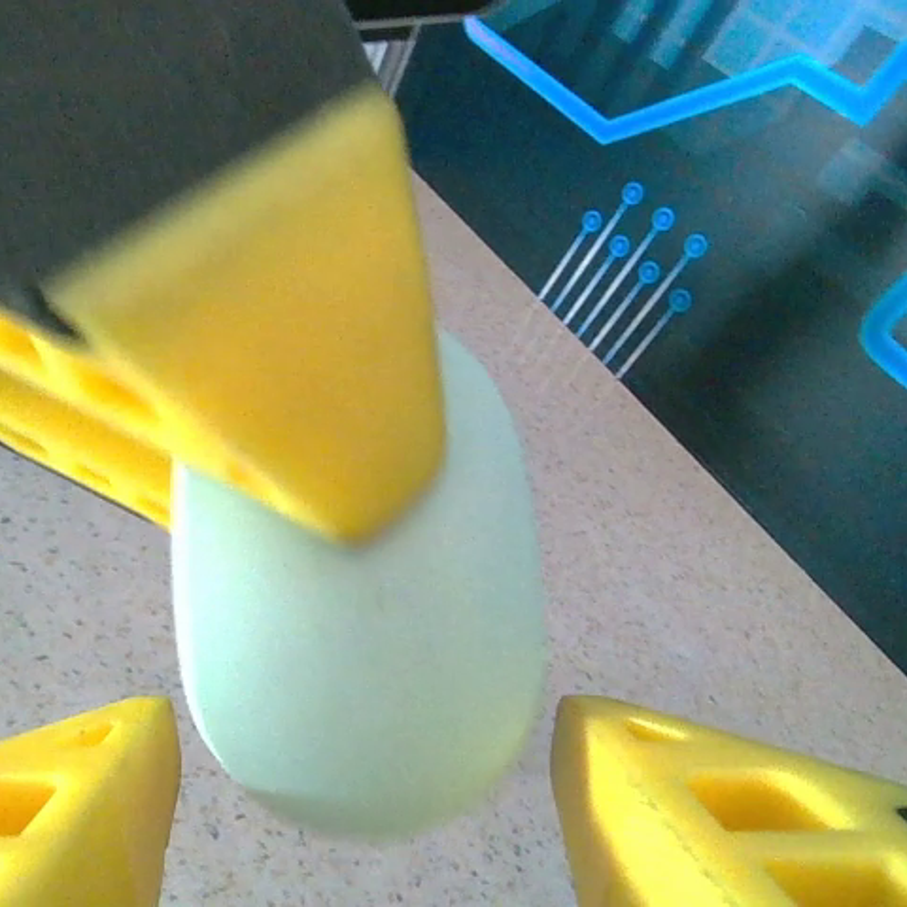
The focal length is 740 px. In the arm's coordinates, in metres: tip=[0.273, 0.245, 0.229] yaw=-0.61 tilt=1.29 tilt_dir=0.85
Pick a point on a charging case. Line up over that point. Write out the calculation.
Charging case: at (352, 567)
Going straight down, the gripper lands at: (365, 735)
Offset right in the picture ~ -0.012 m
Offset up in the picture ~ 0.003 m
Picture right, in the arm's axes = (cos(yaw), sin(yaw)) = (cos(-0.61), sin(-0.61)) = (0.820, -0.573)
Picture up, in the arm's axes = (-sin(yaw), cos(yaw)) = (0.573, 0.820)
Move = offset right * picture right + offset up * picture up = -0.012 * (0.820, -0.573) + 0.003 * (0.573, 0.820) = (-0.008, 0.009) m
New position = tip + move = (0.273, 0.245) + (-0.008, 0.009) = (0.265, 0.254) m
Length of the move = sqrt((-0.008)**2 + 0.009**2) = 0.012 m
Lined up before the move (within 0.02 m)? 0.012 < 0.02, so yes
